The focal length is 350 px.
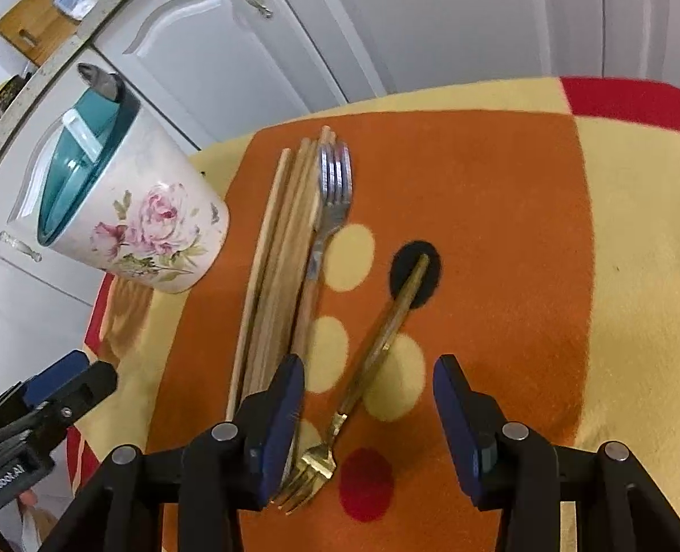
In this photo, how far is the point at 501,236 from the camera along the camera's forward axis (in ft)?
0.531

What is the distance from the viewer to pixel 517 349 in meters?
0.138

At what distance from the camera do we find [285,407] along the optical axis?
0.095m

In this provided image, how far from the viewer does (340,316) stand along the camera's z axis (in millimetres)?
185

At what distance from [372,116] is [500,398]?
8.25 inches

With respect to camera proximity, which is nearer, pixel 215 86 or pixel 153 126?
pixel 153 126

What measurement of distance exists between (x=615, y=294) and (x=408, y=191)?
0.128 m

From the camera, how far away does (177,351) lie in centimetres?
23.4

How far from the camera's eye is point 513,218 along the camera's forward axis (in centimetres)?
16.3

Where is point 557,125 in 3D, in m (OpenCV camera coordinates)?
(0.131, -0.092, 0.170)

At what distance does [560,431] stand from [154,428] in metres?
0.254

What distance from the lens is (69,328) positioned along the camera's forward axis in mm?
564

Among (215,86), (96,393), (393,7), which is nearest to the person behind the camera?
(96,393)

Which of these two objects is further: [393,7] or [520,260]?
[393,7]

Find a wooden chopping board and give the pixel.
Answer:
(39, 13)

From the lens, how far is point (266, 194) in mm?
257

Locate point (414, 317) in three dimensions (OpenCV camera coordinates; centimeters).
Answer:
(3.6, 2.0, 16.7)

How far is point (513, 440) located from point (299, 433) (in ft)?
0.405
